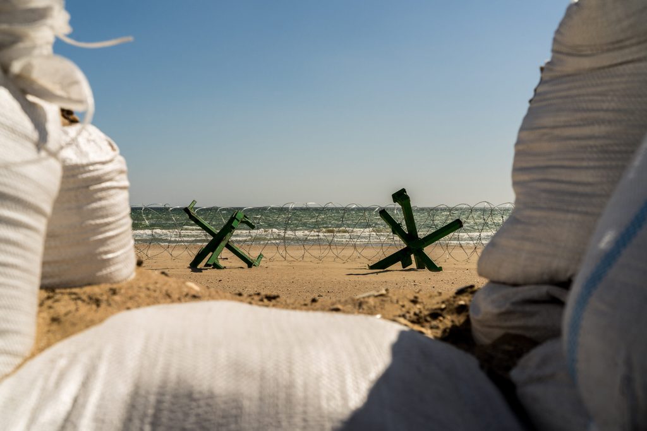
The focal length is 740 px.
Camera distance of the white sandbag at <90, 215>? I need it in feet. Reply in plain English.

I'd estimate 7 ft.

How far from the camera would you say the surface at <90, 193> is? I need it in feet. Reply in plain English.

Approximately 7 ft.

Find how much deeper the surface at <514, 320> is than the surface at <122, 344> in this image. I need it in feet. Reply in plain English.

1 ft behind.

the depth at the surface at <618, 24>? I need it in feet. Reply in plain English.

Somewhere near 7 ft.

